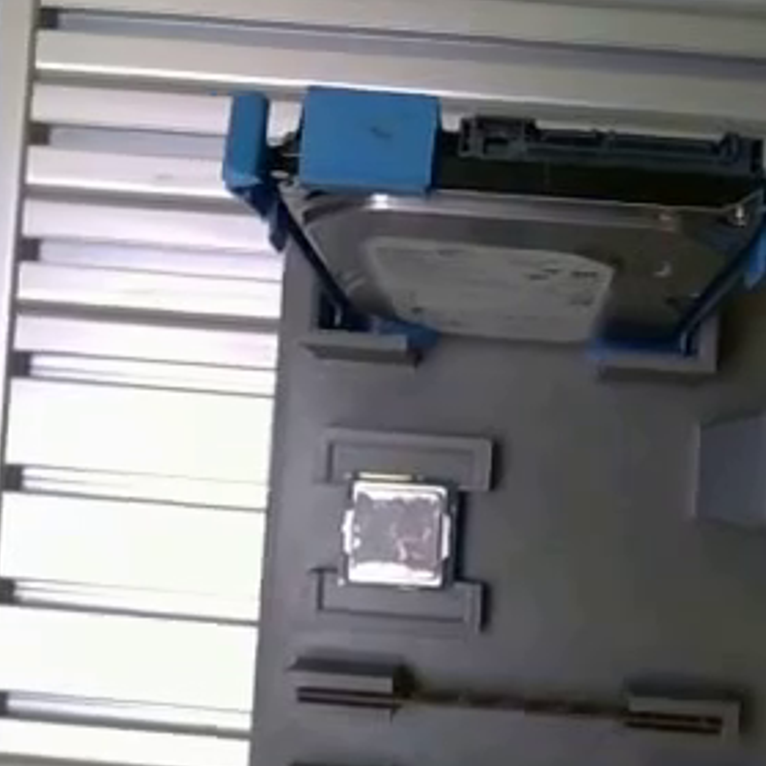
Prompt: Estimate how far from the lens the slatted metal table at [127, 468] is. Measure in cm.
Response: Around 36.9 cm

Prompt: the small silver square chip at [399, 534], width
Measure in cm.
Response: Around 3.5 cm

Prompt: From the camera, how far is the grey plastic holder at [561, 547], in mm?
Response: Around 359 mm

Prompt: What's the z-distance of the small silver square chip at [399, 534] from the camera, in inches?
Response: Around 13.7 in

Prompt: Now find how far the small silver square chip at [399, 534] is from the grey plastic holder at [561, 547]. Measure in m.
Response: Around 0.054 m

